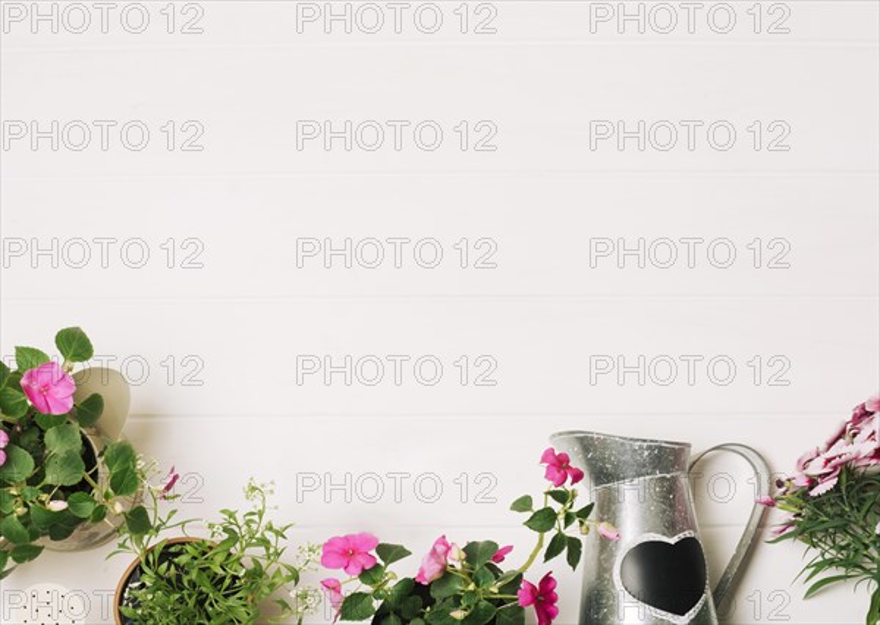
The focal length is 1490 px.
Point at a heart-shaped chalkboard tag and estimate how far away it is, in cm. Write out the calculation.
Pixel: (666, 574)
Edge pixels: (621, 562), (706, 583)
Size in pixels = √((706 - 621)² + (583 - 562)²) = 88 px
Physical size ≈ 6.2 cm
Depth = focal length × physical size / size in pixels = 1490 × 6.2 / 88 = 105.0 cm
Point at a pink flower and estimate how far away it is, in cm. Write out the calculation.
Pixel: (349, 553)
Edge pixels: (321, 556), (374, 547)
Size in pixels = √((374 - 321)² + (556 - 547)²) = 54 px
Physical size ≈ 3.8 cm
Depth = focal length × physical size / size in pixels = 1490 × 3.8 / 54 = 104.9 cm
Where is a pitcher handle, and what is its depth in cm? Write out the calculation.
Pixel: (751, 520)
Edge pixels: (719, 605), (747, 446)
Size in pixels = √((747 - 719)² + (605 - 446)²) = 161 px
Physical size ≈ 12.1 cm
Depth = focal length × physical size / size in pixels = 1490 × 12.1 / 161 = 112.0 cm
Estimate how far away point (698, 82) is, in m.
1.190
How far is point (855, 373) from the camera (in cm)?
117.4
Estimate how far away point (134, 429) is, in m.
1.173
